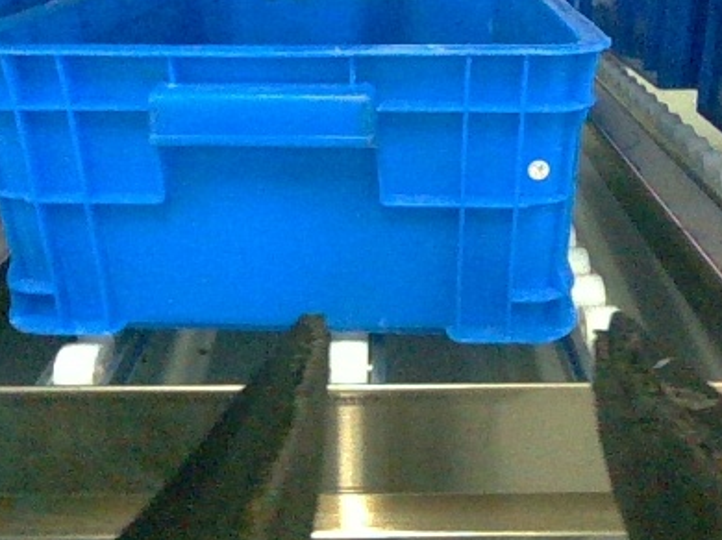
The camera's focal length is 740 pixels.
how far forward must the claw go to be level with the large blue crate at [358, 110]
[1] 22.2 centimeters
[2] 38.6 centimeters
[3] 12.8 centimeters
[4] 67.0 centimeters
1
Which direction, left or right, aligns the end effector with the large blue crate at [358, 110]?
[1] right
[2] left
2
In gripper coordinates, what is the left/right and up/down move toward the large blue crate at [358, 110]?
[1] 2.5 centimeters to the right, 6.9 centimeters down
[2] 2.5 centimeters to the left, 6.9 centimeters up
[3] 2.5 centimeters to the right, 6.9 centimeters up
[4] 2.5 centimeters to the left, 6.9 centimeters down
4
